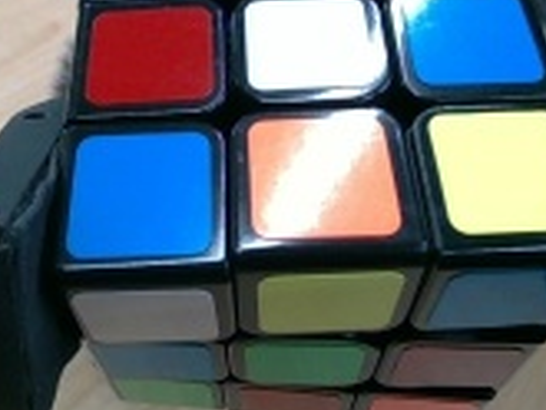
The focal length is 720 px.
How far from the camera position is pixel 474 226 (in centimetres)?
7.5

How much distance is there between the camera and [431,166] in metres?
0.079

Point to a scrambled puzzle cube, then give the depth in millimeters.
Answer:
(322, 153), 80 millimeters

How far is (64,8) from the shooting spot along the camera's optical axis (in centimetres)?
35.6

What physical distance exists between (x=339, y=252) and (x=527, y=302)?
0.075 ft

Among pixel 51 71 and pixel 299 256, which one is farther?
pixel 51 71

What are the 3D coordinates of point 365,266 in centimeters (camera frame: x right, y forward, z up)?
(0.9, 7.5, -0.6)

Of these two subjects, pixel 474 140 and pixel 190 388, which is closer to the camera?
pixel 474 140

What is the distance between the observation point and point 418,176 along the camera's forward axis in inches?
3.09

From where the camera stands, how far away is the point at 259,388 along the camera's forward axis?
103 millimetres

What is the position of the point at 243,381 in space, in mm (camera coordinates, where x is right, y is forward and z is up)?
(-4, 101, -24)

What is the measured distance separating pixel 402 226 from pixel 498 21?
3.2 centimetres

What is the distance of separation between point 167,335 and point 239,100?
2.9cm

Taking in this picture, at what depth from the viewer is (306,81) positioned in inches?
3.37

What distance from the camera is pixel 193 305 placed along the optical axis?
0.080 metres

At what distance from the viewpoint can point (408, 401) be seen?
0.354 feet

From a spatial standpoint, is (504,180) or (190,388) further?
(190,388)

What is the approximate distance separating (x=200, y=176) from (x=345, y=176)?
0.63 inches
